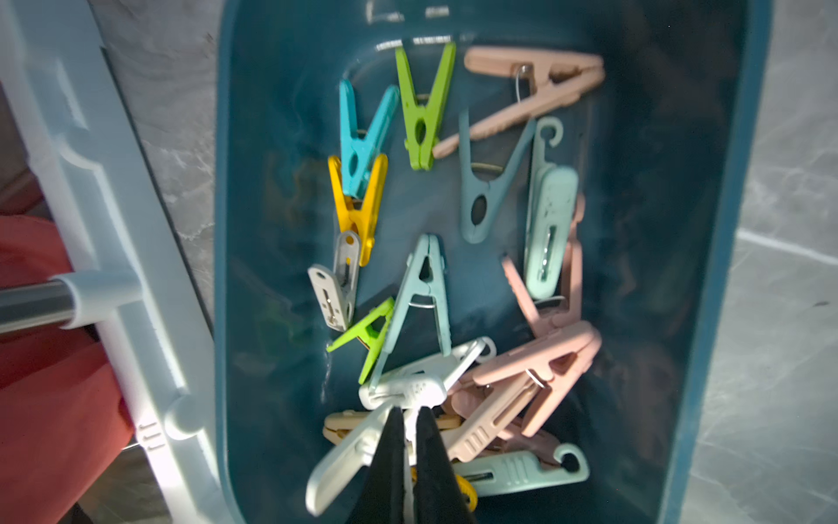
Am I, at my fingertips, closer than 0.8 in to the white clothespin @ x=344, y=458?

no

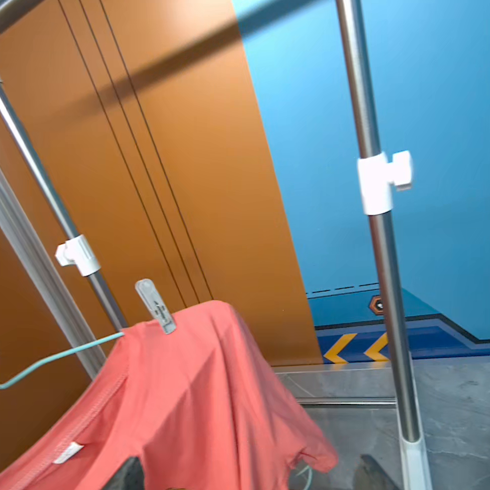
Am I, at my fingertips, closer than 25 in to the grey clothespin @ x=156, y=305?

yes

